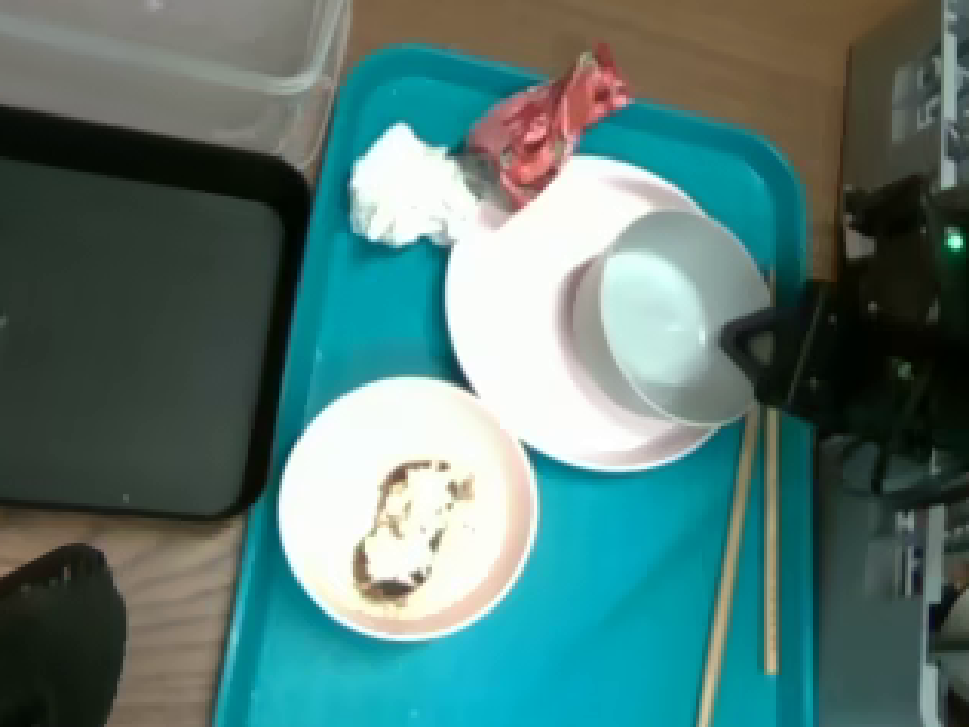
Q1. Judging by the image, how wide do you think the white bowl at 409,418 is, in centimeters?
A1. 12 cm

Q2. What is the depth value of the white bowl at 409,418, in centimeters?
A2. 49 cm

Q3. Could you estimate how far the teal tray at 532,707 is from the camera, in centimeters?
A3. 49 cm

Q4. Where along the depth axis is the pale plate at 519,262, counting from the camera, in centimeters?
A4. 57 cm

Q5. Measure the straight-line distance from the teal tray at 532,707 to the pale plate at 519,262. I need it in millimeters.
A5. 235 mm

